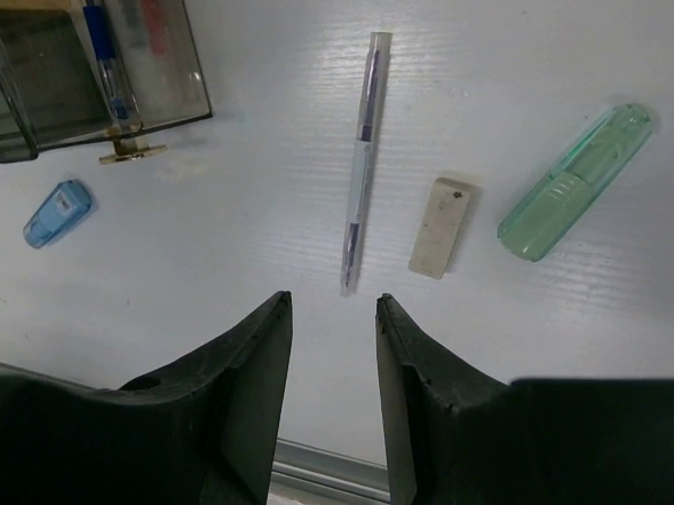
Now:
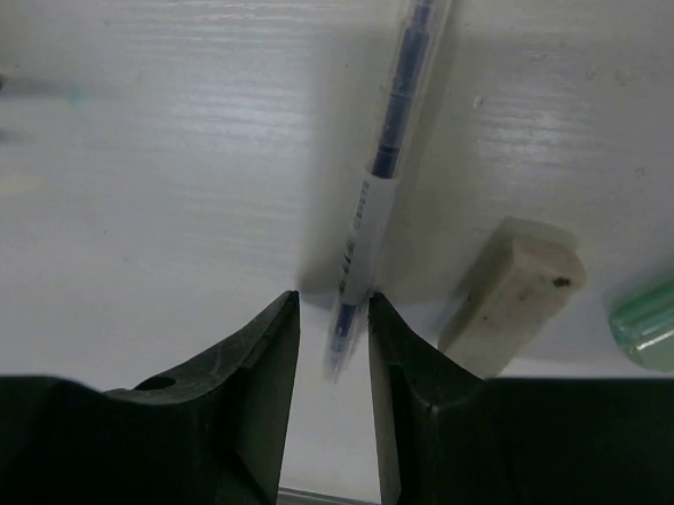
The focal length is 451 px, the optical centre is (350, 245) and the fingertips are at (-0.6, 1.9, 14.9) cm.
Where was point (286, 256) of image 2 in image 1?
[329, 203]
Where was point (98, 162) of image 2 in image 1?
[245, 153]
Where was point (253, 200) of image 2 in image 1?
[318, 169]
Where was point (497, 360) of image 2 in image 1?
[438, 257]
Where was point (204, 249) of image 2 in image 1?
[288, 203]
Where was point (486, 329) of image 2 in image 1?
[428, 234]
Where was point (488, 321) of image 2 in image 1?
[427, 227]
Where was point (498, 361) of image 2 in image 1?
[439, 259]
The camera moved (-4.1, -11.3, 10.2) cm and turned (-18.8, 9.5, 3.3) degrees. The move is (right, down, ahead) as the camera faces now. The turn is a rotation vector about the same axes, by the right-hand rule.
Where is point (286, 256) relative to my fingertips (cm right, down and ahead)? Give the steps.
Match in image 1: (329, 203)
Lens distortion: small
Without the rotation = (329, 203) rotated by (18.8, -9.5, -3.3) degrees = (239, 44)
Shift in y = 44 − 256 = -212 px
Pixels from centre = 44 − 245 = -201 px
Depth = (focal length × move down − pixels from centre × move ahead) / shift = (451 × (-11.3) − (-201) × 10.2) / (-212) = (-5096.3 − (-2050.2)) / (-212) = -3046.1 / (-212) = 14.4 cm
Right of the camera = (x − centre x) × depth / focal length = (286 − 350) × 14.4 / 451 = -2.0 cm
Down from the camera = (y − centre y) × depth / focal length = (256 − 245) × 14.4 / 451 = 0.4 cm
From the fingertips = (right, down, depth) − fingertips = (-2.0, 0.4, 14.4) − (-0.6, 1.9, 14.9) = (-1.4, -1.5, -0.5) cm
If I closed now, would that point be between the fingertips? maybe
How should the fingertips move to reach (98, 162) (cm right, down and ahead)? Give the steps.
Match in image 1: (245, 153)
Lens distortion: small
Without the rotation = (245, 153) rotated by (18.8, -9.5, -3.3) degrees = (129, -20)
Shift in y = -20 − 162 = -182 px
Pixels from centre = -20 − 245 = -265 px
Depth = (focal length × move down − pixels from centre × move ahead) / shift = (451 × (-11.3) − (-265) × 10.2) / (-182) = (-5096.3 − (-2703)) / (-182) = -2393.3 / (-182) = 13.2 cm
Right of the camera = (x − centre x) × depth / focal length = (98 − 350) × 13.2 / 451 = -7.4 cm
Down from the camera = (y − centre y) × depth / focal length = (162 − 245) × 13.2 / 451 = -2.4 cm
From the fingertips = (right, down, depth) − fingertips = (-7.4, -2.4, 13.2) − (-0.6, 1.9, 14.9) = (-6.8, -4.3, -1.7) cm
If I closed now, would that point be between the fingertips? no
